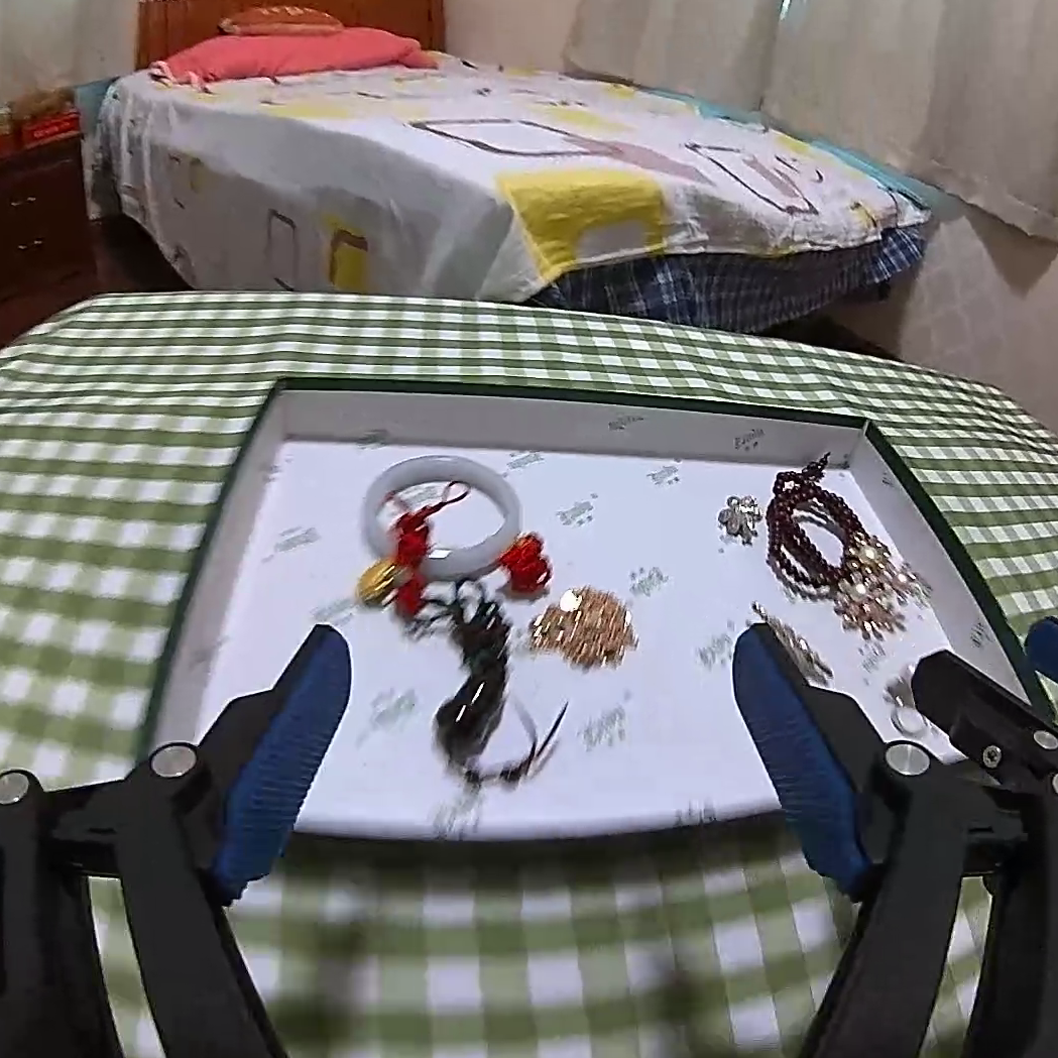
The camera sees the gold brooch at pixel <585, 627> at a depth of 9 in.
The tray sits 12 in from the camera.
